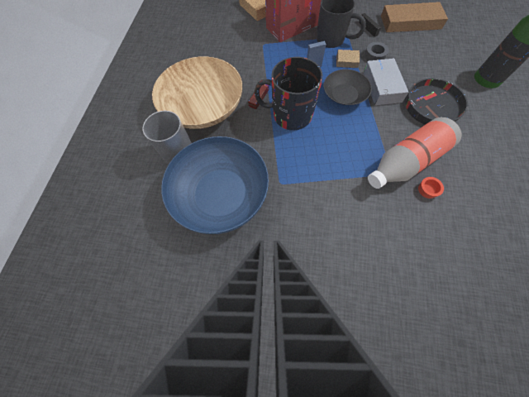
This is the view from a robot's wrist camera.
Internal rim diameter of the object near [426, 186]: 3 centimetres
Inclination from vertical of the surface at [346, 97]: 90°
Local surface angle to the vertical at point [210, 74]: 47°
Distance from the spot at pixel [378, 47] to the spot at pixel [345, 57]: 9 centimetres
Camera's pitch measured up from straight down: 23°
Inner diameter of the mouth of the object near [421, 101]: 11 centimetres
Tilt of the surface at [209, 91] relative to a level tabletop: 1°
